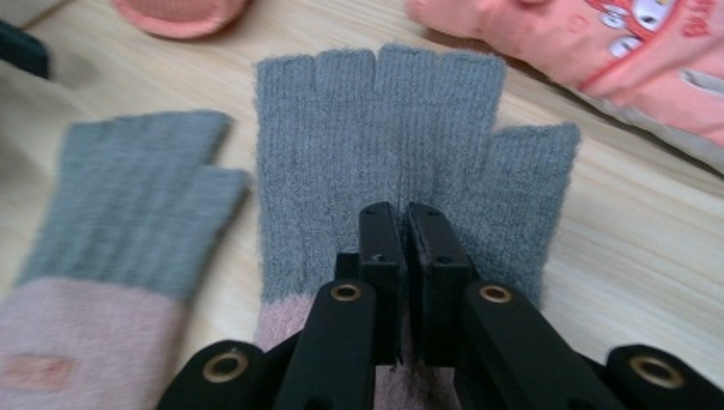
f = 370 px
**Question:** For this image, determine the depth of point (376, 270). No need to be exact.
**Answer:** 0.07 metres

**Question:** Estimate the distance from the camera to point (342, 79). No need to be exact.
**Answer:** 0.14 metres

**Question:** Depth reading at point (330, 323)? No need to be exact.
**Answer:** 0.06 metres

**Question:** Compute the depth of point (700, 257) in camera coordinates. No need to be exact.
**Answer:** 0.14 metres

**Question:** I want the one farther from the camera, point (357, 159) or point (93, 48).
**Answer:** Point (93, 48)

